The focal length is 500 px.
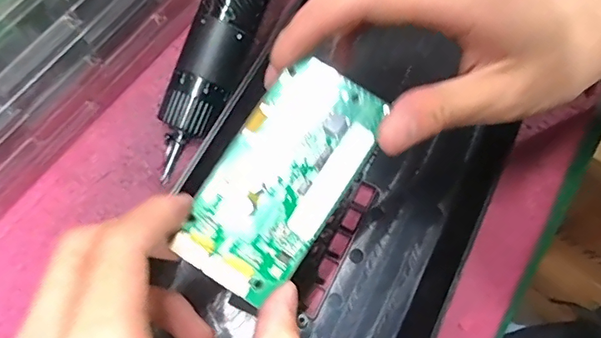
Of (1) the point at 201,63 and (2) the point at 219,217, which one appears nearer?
(2) the point at 219,217

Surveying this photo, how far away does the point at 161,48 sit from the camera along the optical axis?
1.027 feet

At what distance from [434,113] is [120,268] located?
0.13 metres

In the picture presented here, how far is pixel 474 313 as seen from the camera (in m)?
0.26

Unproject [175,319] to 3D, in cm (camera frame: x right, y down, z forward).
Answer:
(-5.1, 6.1, 20.1)

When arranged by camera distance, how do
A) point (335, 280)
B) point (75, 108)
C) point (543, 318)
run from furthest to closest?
1. point (543, 318)
2. point (75, 108)
3. point (335, 280)

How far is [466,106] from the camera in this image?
201 mm

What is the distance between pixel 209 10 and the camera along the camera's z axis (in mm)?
264

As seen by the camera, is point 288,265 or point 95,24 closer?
point 288,265

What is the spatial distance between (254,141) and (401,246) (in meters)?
0.11

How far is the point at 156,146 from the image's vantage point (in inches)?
11.38

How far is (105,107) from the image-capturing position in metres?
0.29

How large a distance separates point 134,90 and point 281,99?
0.447ft

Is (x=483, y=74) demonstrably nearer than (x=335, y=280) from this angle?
Yes

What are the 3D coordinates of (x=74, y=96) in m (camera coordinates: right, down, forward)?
(-0.128, -0.041, 0.282)

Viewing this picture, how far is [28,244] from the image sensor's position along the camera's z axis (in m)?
0.26

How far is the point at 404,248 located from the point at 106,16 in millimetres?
201

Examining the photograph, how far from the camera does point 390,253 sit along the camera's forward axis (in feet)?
0.86

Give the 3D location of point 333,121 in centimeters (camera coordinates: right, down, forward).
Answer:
(1.3, -1.9, 19.9)

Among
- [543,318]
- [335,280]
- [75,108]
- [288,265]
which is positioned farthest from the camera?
[543,318]

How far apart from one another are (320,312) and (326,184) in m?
0.09

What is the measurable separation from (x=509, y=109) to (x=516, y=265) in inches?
4.20

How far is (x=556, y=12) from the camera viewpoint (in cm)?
19.5
